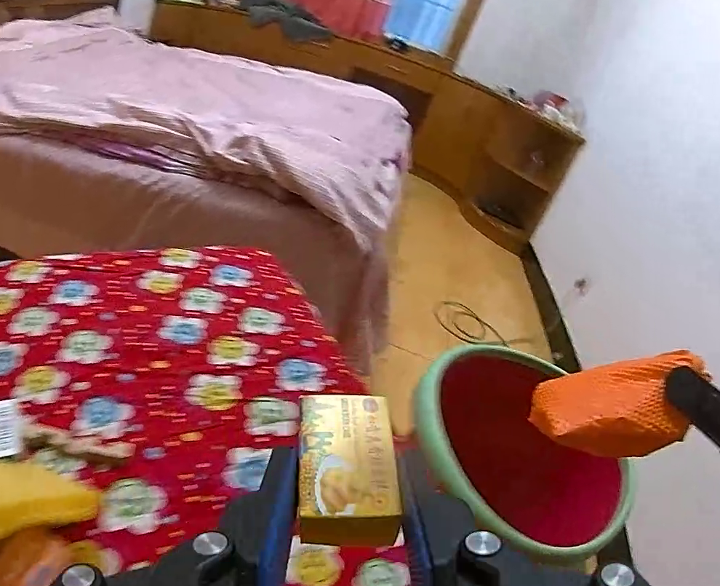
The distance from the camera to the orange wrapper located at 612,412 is 18 cm.
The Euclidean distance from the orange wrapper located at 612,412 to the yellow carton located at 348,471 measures 14 cm.
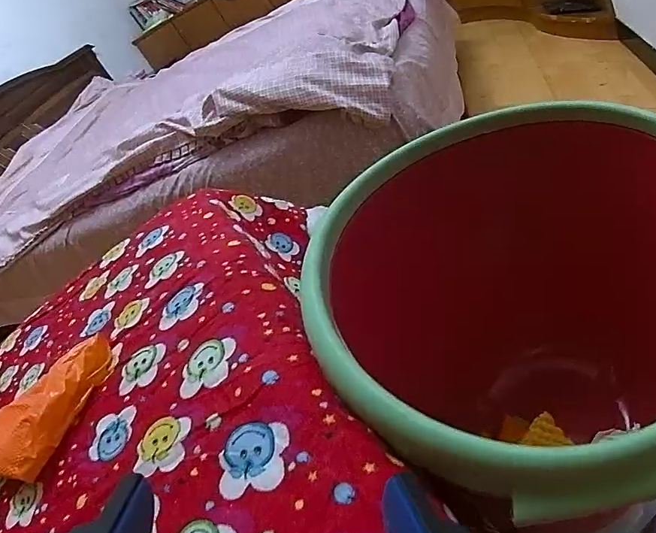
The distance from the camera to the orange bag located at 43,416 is 24 cm.
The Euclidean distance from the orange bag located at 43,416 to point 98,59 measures 341 cm.
